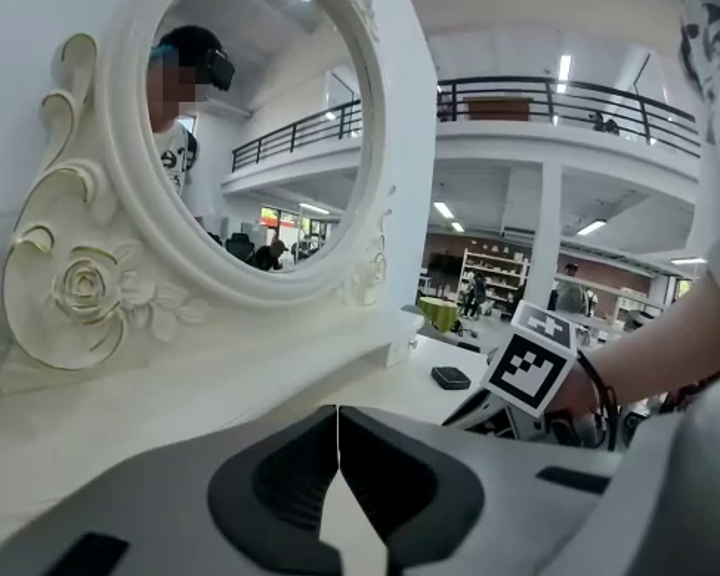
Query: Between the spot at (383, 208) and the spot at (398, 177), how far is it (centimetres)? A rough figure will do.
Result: Estimated: 11 cm.
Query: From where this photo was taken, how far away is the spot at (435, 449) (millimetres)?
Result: Roughly 64 mm.
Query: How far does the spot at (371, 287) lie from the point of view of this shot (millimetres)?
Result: Maybe 548 mm.
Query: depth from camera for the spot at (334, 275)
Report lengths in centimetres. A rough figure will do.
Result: Its depth is about 41 cm.
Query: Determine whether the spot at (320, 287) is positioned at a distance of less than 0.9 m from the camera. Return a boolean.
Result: True
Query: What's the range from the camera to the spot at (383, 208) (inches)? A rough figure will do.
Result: The depth is 20 in.
